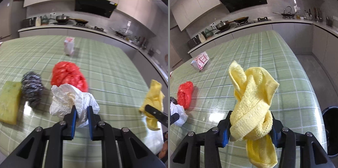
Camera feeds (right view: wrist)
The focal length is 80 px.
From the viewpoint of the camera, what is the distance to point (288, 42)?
1.429 meters

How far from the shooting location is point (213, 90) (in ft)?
0.657

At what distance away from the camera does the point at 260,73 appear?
97 millimetres

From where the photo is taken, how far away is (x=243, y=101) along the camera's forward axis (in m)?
0.085

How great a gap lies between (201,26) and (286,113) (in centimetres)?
260.2

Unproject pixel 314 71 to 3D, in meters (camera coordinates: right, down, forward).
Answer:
(1.081, -0.245, 1.211)

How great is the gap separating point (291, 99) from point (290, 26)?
5.272ft

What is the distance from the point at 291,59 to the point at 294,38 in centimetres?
155.6

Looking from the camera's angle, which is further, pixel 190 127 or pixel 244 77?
pixel 190 127

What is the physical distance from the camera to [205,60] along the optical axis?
0.342 meters

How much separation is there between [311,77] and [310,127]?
1.380m

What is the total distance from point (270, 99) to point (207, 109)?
0.500ft

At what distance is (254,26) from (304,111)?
5.128 ft

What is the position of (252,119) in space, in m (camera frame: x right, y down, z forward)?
(-0.001, 0.033, 0.075)

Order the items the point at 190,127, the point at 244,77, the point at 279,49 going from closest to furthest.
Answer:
the point at 244,77, the point at 190,127, the point at 279,49

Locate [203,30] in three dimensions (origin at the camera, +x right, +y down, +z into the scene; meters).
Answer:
(-1.356, -1.503, 1.669)

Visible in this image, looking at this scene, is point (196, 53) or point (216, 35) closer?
point (216, 35)

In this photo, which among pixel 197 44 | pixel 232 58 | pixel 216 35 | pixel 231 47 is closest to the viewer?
pixel 232 58

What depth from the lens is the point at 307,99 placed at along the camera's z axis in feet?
0.412

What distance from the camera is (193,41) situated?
1500 mm

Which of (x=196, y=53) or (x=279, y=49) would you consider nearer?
(x=279, y=49)

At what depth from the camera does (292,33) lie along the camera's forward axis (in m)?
1.265

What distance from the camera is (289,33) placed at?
1280 mm
